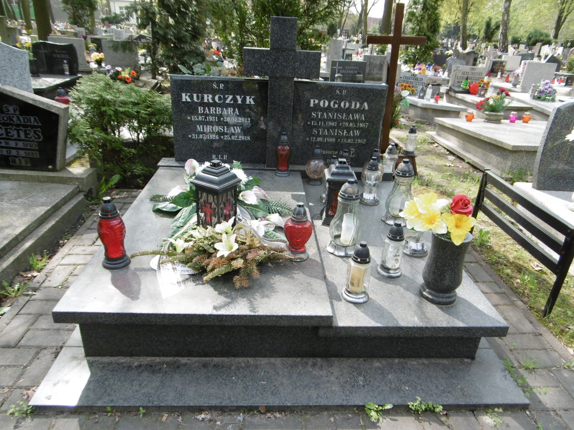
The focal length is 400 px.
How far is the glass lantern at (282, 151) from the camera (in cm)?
272.9
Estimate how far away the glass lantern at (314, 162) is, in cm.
286.4
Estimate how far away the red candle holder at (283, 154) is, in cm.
272.9
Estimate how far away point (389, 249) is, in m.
1.78
